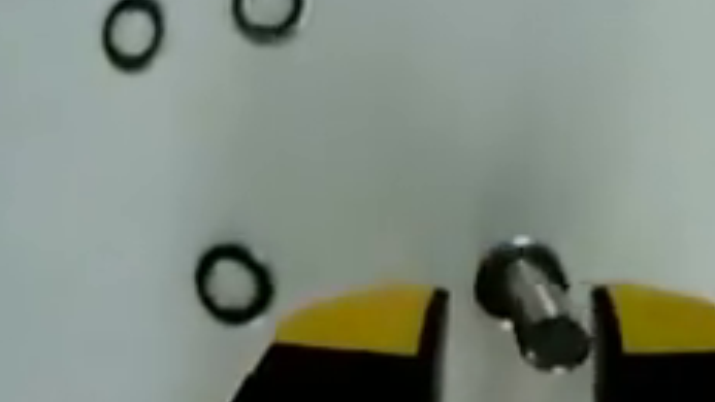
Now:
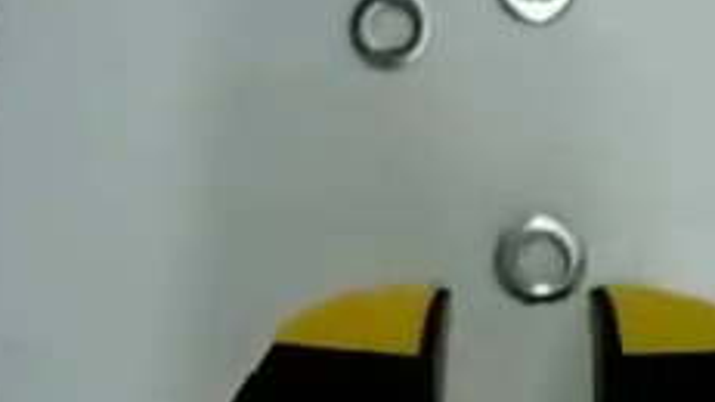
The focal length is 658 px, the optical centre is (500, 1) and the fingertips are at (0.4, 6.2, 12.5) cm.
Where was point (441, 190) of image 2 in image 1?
[231, 187]
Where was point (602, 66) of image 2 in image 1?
[368, 75]
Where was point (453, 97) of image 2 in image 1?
[236, 94]
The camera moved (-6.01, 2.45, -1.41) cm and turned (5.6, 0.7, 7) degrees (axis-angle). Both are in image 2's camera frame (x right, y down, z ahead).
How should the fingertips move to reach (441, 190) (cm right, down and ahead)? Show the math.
Same point in image 1: (231, 187)
Lens distortion: too large to triangulate
Depth by eye ≈ 13.5 cm
Right of the camera ≈ -1.3 cm
Down from the camera ≈ 4.0 cm
From the fingertips = (right, down, depth) - fingertips = (-1.3, 4.0, 13.5) - (0.4, 6.2, 12.5) = (-1.7, -2.2, 1.0) cm
Between the fingers? no
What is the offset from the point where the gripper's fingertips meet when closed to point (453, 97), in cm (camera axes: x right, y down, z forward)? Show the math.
Same point in image 1: (236, 94)
Lens distortion: too large to triangulate
Depth by eye ≈ 14.3 cm
Right of the camera = (x - centre x) · depth / focal length = (453 - 500) · 14.3 / 658 = -1.0 cm
Down from the camera = (y - centre y) · depth / focal length = (97 - 1) · 14.3 / 658 = 2.1 cm
From the fingertips = (right, down, depth) - fingertips = (-1.0, 2.1, 14.3) - (0.4, 6.2, 12.5) = (-1.4, -4.1, 1.8) cm
Between the fingers? no
